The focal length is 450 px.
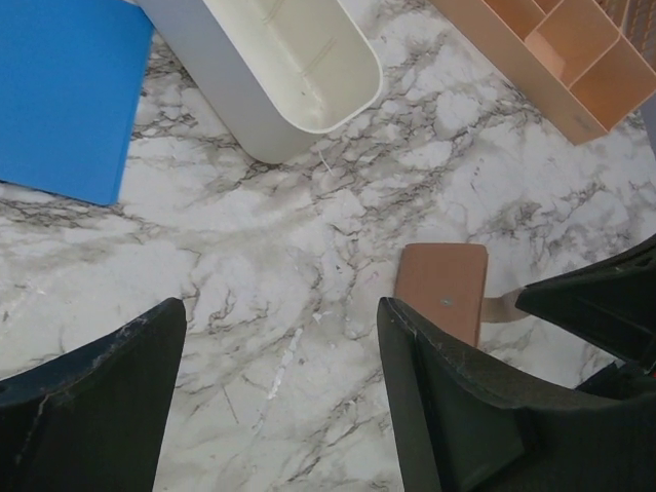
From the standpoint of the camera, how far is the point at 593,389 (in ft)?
1.702

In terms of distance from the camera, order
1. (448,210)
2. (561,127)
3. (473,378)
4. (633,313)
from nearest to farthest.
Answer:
1. (473,378)
2. (633,313)
3. (448,210)
4. (561,127)

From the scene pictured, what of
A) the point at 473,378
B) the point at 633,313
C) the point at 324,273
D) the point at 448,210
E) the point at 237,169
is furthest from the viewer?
the point at 448,210

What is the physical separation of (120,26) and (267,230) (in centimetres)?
18.8

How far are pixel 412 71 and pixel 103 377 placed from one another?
1.495 ft

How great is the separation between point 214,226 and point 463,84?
1.094 ft

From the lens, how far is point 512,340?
473 millimetres

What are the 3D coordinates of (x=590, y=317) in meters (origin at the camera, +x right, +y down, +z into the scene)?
(0.174, 0.048, 0.303)

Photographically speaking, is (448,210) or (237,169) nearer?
(237,169)

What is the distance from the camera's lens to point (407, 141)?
0.447 meters

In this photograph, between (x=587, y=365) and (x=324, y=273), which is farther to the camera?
(x=587, y=365)

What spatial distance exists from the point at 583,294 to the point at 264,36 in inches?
12.69

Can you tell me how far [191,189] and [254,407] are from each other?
6.69 inches

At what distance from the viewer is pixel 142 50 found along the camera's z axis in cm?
32.8

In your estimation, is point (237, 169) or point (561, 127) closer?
point (237, 169)

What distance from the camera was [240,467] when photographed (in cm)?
31.5

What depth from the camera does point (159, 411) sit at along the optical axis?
0.114m

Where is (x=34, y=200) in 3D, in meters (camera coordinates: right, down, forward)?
(-0.192, -0.030, 0.279)

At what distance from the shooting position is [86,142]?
29.8cm

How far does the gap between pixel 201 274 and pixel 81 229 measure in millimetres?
87

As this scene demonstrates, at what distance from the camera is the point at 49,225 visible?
281 millimetres

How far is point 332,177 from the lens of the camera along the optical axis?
1.297ft

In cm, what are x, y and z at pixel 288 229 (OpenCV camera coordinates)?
(-3.3, -1.4, 36.6)
